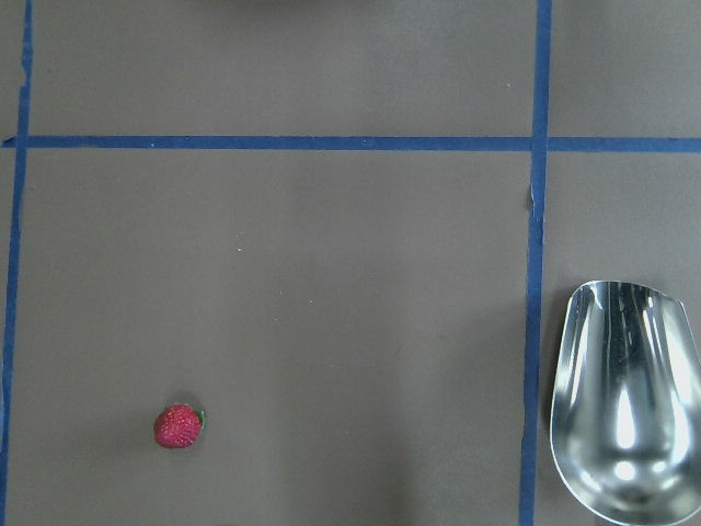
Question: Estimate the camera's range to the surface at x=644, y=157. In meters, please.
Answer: Its depth is about 0.344 m.

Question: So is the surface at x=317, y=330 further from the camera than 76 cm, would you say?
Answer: No

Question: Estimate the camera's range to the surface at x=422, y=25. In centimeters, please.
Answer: That's 36.6 cm.

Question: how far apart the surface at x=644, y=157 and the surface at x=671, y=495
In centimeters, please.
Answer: Somewhere around 21.7 cm.

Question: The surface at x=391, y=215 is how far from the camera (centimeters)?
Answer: It's about 36.5 cm away.

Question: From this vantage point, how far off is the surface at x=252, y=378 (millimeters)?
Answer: 375 mm, roughly.

